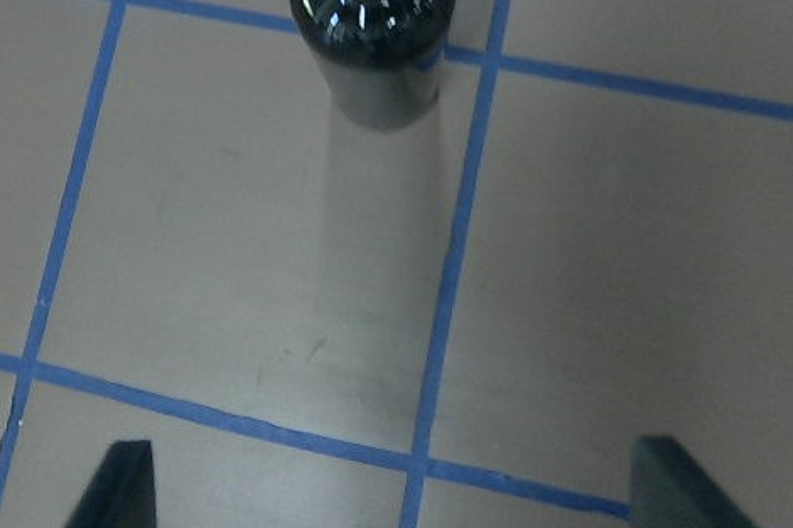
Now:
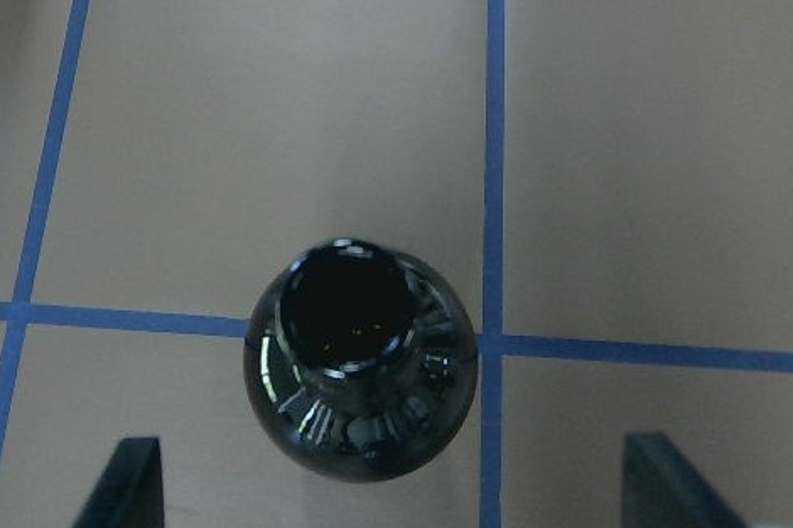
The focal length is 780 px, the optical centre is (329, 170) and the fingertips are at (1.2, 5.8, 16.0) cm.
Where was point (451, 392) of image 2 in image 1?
[428, 22]
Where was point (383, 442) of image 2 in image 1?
[381, 41]
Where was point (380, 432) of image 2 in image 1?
[378, 32]
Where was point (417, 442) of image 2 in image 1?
[400, 44]
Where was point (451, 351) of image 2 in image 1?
out of view
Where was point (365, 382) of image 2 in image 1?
out of view
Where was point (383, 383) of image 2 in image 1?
out of view
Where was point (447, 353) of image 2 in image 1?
out of view
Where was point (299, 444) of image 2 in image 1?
[330, 44]
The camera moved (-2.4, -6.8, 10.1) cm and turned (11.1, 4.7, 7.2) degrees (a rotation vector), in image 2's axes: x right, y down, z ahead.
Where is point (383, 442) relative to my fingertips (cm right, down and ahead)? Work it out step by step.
Same point in image 1: (381, 41)
Lens distortion: small
Without the rotation = (381, 41) rotated by (-11.1, -4.7, -7.2) degrees = (310, 192)
Parallax in y = 192 - 442 = -250 px
Pixels from centre = 192 - 170 = 22 px
Depth = (focal length × move down - pixels from centre × move ahead) / parallax = (780 × (-6.8) - 22 × 10.1) / (-250) = (-5304 - 222.2) / (-250) = -5526.2 / (-250) = 22.1 cm
Right of the camera = (x - centre x) × depth / focal length = (383 - 329) × 22.1 / 780 = 1.5 cm
Down from the camera = (y - centre y) × depth / focal length = (442 - 170) × 22.1 / 780 = 7.7 cm
Offset = (right, down, depth) - fingertips = (1.5, 7.7, 22.1) - (1.2, 5.8, 16.0) = (0.3, 1.9, 6.1) cm
If I closed now, would that point be between the fingertips? no
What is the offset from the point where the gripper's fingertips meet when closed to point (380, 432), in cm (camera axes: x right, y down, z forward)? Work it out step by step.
Same point in image 1: (378, 32)
Lens distortion: small
Without the rotation = (378, 32) rotated by (-11.1, -4.7, -7.2) degrees = (306, 183)
Parallax in y = 183 - 432 = -249 px
Pixels from centre = 183 - 170 = 13 px
Depth = (focal length × move down - pixels from centre × move ahead) / parallax = (780 × (-6.8) - 13 × 10.1) / (-249) = (-5304 - 131.3) / (-249) = -5435.3 / (-249) = 21.8 cm
Right of the camera = (x - centre x) × depth / focal length = (380 - 329) × 21.8 / 780 = 1.4 cm
Down from the camera = (y - centre y) × depth / focal length = (432 - 170) × 21.8 / 780 = 7.3 cm
Offset = (right, down, depth) - fingertips = (1.4, 7.3, 21.8) - (1.2, 5.8, 16.0) = (0.2, 1.5, 5.8) cm
If I closed now, would that point be between the fingertips? no
